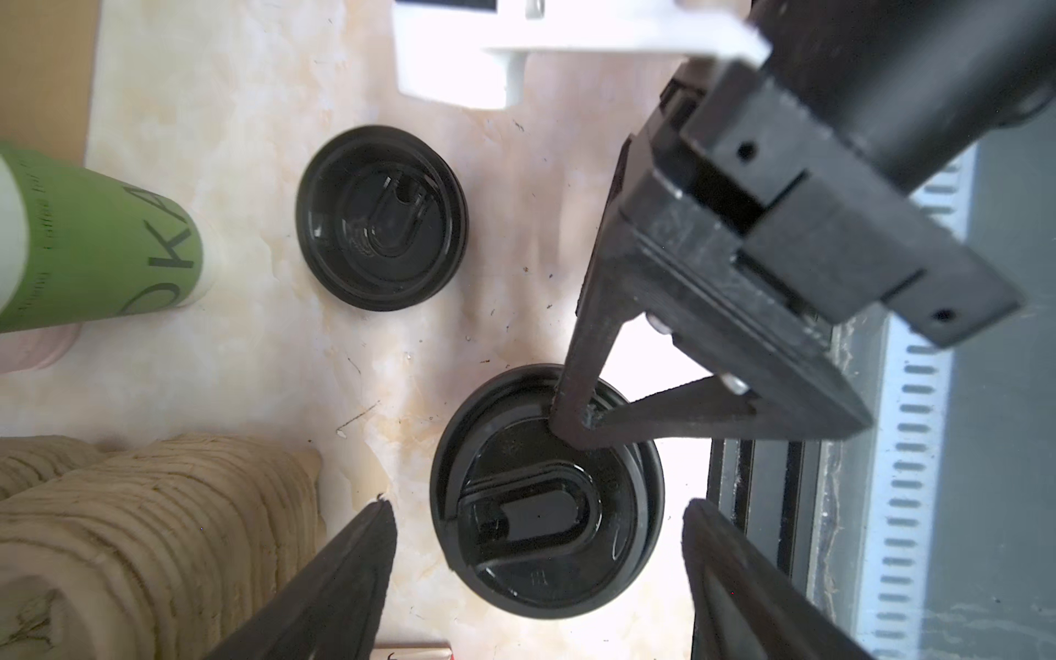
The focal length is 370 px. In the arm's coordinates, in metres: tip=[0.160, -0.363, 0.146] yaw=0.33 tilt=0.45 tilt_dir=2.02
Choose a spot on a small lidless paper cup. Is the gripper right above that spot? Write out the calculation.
Small lidless paper cup: at (104, 251)
Going straight down, the gripper lands at: (538, 469)
Error right in the image ≈ -0.201 m
Error up in the image ≈ 0.079 m
Image right, in the arm's axes = (cos(yaw), sin(yaw)) = (cos(0.33), sin(0.33)) = (0.946, 0.324)
Image up, in the arm's axes = (-sin(yaw), cos(yaw)) = (-0.324, 0.946)
Move = error right × image right + error up × image up = -0.201 × (0.946, 0.324) + 0.079 × (-0.324, 0.946) = (-0.216, 0.010) m
Goal = tip + move = (0.160, -0.363) + (-0.216, 0.010) = (-0.056, -0.353) m
Length of the move = √((-0.216)² + 0.010²) = 0.216 m
Lined up (within 0.02 m)? 0.216 ≥ 0.02, so no
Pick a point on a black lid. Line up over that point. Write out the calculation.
Black lid: at (379, 196)
Going straight down, the gripper lands at: (538, 469)
Error right in the image ≈ -0.094 m
Error up in the image ≈ 0.114 m
Image right, in the arm's axes = (cos(yaw), sin(yaw)) = (cos(0.33), sin(0.33)) = (0.946, 0.324)
Image up, in the arm's axes = (-sin(yaw), cos(yaw)) = (-0.324, 0.946)
Move = error right × image right + error up × image up = -0.094 × (0.946, 0.324) + 0.114 × (-0.324, 0.946) = (-0.126, 0.077) m
Goal = tip + move = (0.160, -0.363) + (-0.126, 0.077) = (0.034, -0.286) m
Length of the move = √((-0.126)² + 0.077²) = 0.148 m
Lined up before moving (within 0.02 m)? 0.148 ≥ 0.02, so no
